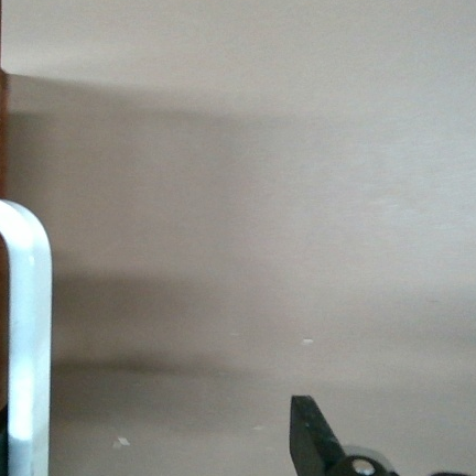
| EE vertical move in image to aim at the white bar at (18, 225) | up |
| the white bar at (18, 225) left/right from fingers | left by 0.04 m |
